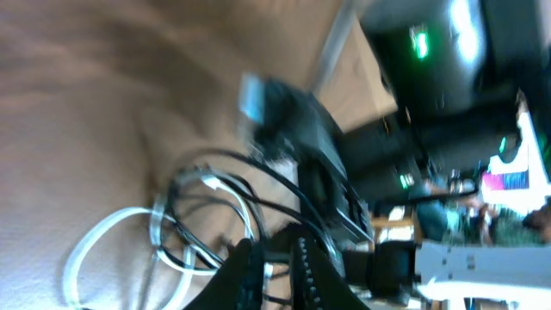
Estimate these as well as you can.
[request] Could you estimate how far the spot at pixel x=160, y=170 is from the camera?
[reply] The depth is 274 mm.
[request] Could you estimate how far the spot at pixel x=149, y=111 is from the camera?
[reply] The depth is 272 mm.
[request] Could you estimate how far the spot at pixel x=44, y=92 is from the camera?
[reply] The depth is 206 mm.
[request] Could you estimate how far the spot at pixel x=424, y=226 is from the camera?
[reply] The depth is 1802 mm.
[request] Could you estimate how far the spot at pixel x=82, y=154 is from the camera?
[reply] The depth is 221 mm.
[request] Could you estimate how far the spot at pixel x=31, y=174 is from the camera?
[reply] The depth is 194 mm.
